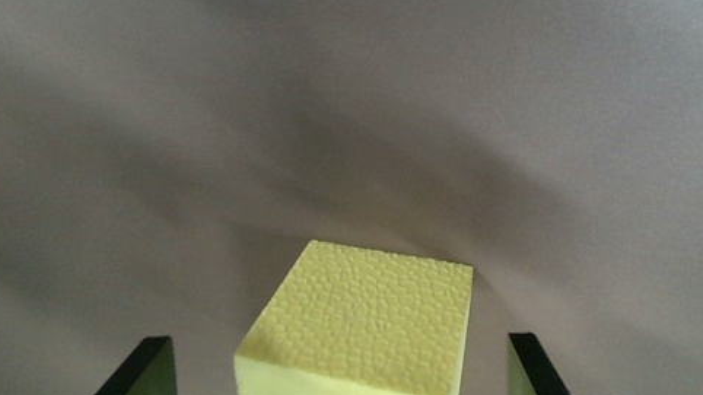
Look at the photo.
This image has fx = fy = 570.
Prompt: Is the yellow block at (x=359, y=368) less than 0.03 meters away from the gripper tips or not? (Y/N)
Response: Y.

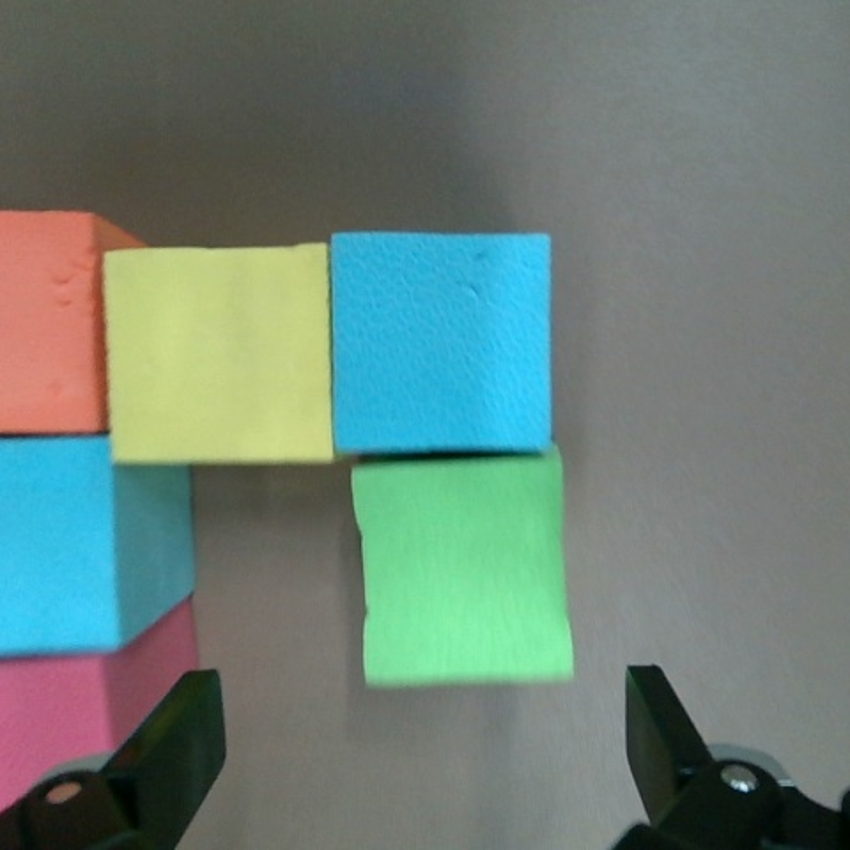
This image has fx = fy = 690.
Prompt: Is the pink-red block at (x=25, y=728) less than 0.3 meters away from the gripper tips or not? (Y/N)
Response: Y.

